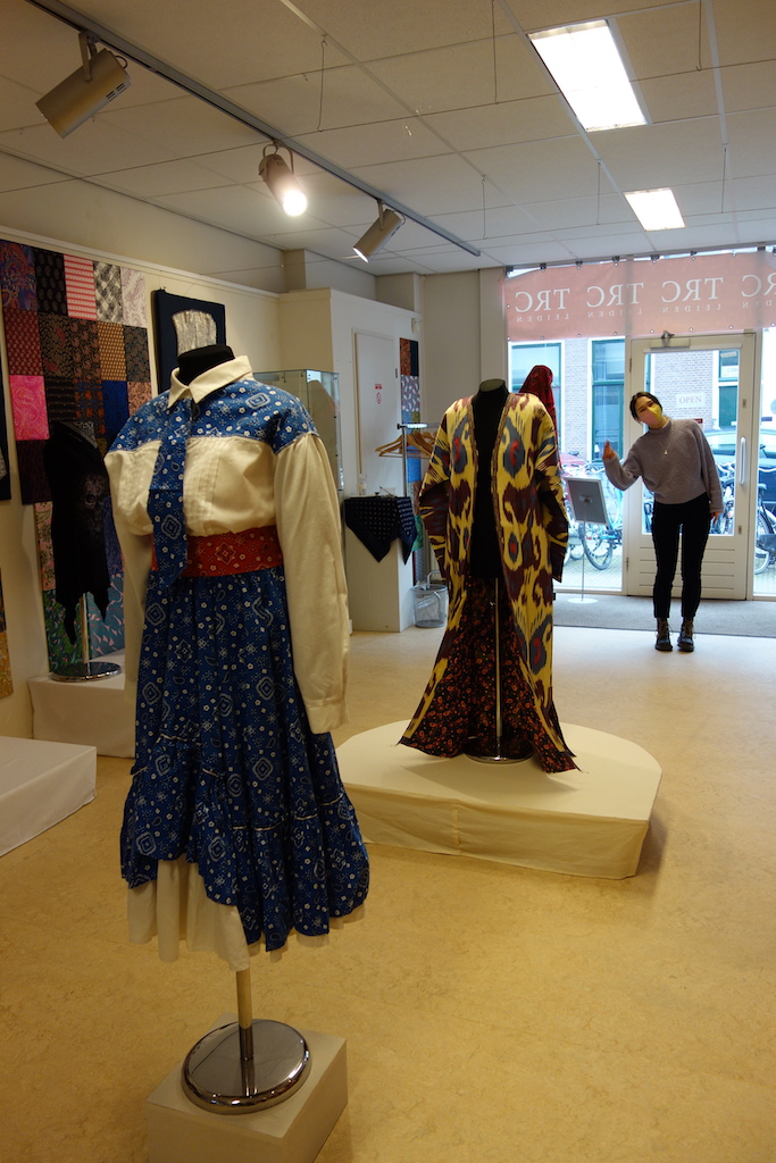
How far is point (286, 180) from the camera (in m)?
3.859
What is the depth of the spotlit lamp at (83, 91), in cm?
281.1
